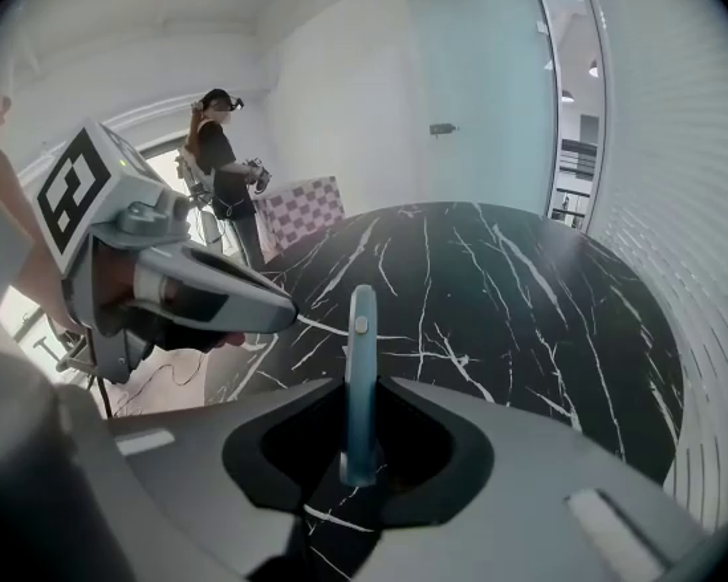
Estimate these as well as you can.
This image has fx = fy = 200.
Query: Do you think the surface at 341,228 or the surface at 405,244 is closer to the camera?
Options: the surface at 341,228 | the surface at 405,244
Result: the surface at 405,244
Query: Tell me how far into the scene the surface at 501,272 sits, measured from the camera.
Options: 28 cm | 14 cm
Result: 28 cm
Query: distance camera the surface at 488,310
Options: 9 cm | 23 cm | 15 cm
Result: 23 cm
